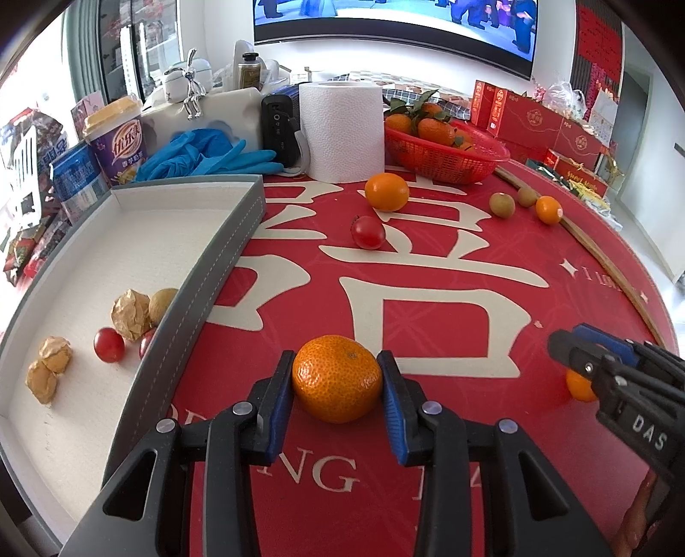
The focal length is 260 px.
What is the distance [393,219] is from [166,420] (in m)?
0.203

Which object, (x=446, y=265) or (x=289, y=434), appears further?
(x=446, y=265)

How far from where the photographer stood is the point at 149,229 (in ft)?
0.655

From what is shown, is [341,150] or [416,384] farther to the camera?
[341,150]

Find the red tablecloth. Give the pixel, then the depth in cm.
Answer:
(450, 274), 17.0 cm

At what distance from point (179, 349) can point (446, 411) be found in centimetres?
12.4

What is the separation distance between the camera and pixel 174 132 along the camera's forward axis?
0.732ft

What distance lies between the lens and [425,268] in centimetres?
17.3

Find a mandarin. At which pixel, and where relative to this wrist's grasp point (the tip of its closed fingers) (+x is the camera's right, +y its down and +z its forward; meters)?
(337, 378), offset (0.001, -0.004, -0.039)

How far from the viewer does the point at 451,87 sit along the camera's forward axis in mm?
1237

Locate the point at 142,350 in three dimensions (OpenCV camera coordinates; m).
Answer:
(-0.099, 0.029, 0.105)

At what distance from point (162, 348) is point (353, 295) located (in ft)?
0.360

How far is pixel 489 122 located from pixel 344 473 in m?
1.622

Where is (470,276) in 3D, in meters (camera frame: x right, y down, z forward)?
(0.096, -0.012, 0.169)

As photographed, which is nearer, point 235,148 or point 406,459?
point 406,459

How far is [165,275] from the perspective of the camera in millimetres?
164

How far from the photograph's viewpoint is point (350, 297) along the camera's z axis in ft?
0.515

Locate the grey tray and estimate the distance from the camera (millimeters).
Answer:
(223, 274), 157 millimeters

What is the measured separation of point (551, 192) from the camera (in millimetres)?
293

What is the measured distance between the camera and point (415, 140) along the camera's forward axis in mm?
211
